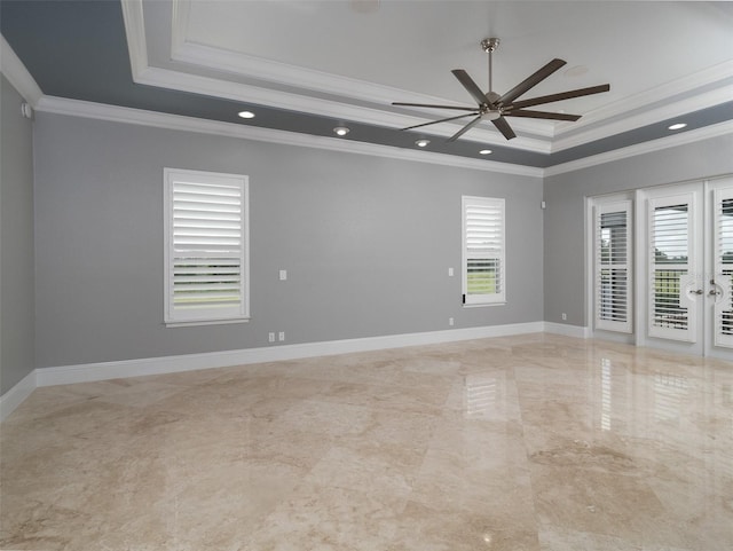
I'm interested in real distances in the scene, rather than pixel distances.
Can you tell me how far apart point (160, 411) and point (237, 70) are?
10.5 feet

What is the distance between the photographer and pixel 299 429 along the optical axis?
302 centimetres

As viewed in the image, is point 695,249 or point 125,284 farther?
point 695,249

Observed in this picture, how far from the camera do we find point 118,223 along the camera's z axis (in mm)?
4402

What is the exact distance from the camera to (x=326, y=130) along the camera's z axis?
16.6 ft

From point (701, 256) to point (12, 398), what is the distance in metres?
7.62

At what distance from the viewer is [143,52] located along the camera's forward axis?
11.4ft

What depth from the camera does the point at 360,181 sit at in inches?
225

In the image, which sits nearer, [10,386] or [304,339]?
[10,386]

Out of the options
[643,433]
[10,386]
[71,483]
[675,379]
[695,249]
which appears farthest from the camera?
[695,249]

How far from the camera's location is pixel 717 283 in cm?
509

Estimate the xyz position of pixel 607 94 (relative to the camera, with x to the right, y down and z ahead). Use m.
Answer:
(2.85, -2.14, 4.82)

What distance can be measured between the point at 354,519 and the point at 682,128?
5.91m

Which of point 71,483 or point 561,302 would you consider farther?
point 561,302

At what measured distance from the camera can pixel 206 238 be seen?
4.76 meters

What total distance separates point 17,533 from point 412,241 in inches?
202

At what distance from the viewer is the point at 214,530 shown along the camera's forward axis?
73.5 inches

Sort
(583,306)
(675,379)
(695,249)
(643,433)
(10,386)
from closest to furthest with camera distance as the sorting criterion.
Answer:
(643,433), (10,386), (675,379), (695,249), (583,306)

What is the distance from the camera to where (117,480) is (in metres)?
2.30

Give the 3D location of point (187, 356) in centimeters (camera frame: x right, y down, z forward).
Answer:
(-206, 94, 469)

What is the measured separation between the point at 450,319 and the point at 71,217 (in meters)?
5.08

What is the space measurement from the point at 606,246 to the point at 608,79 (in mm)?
2854

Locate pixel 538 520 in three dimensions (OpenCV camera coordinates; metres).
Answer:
(0.81, 1.16, 1.92)
